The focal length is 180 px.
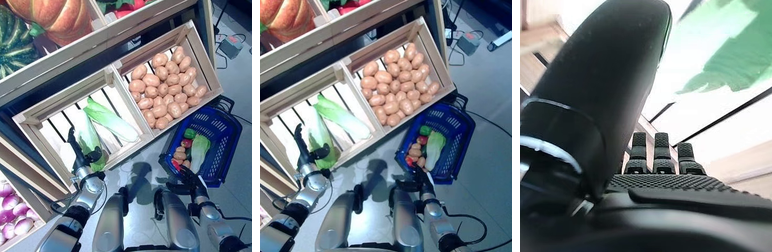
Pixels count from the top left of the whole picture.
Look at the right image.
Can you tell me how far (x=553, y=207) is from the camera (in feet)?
0.163

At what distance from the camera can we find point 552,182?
0.051m

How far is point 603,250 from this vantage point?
4.4 cm

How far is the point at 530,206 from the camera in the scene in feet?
0.161

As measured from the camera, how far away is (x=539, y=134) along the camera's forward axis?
0.164 feet

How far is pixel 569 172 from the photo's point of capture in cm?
5.4

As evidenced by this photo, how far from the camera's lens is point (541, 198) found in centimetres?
4.9

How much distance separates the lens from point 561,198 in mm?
50
